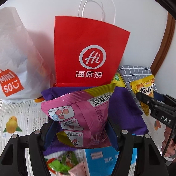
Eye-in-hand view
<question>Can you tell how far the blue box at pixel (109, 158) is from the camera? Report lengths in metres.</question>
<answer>0.131 metres.</answer>
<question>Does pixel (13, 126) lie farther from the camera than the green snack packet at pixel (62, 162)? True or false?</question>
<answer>true</answer>
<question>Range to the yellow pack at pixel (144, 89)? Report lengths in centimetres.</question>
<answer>About 15.6 centimetres.</answer>
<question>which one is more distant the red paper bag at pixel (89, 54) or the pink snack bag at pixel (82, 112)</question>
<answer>the red paper bag</answer>
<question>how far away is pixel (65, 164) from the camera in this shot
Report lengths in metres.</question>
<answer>0.116 metres.</answer>
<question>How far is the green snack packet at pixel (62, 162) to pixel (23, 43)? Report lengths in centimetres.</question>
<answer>approx 28.5 centimetres</answer>
